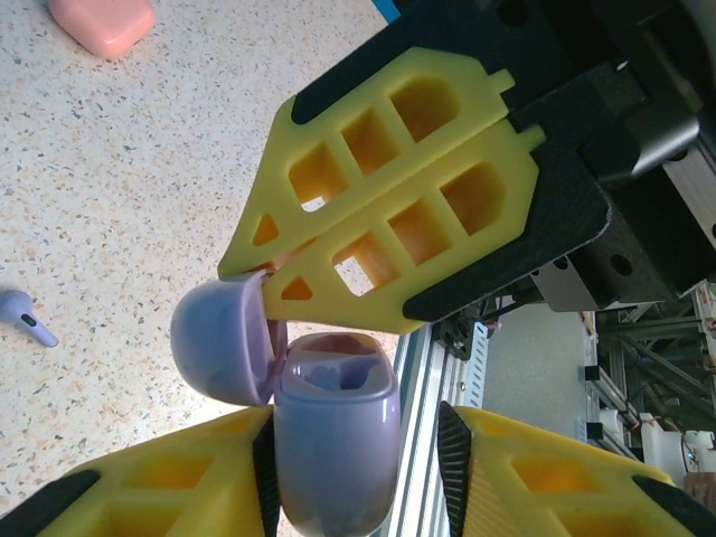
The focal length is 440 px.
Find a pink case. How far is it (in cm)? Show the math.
Location: (107, 27)
Edges: (65, 29), (150, 29)
Apparent span = 150 - 65 = 85 px
Actual span: about 5.0 cm
Distance from the camera = focal length * actual span / apparent span = 440 * 5.0 / 85 = 25.9 cm
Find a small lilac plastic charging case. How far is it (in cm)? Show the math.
Location: (333, 383)
Edges: (222, 281), (390, 507)
Apparent span = sqrt((390 - 222)^2 + (507 - 281)^2) = 282 px
Actual span: about 4.7 cm
Distance from the camera = focal length * actual span / apparent span = 440 * 4.7 / 282 = 7.3 cm
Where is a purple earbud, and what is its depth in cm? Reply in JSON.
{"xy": [16, 302], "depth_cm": 20.9}
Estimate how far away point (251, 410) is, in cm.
8.4
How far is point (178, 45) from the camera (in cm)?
31.9
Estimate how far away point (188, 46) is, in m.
0.326
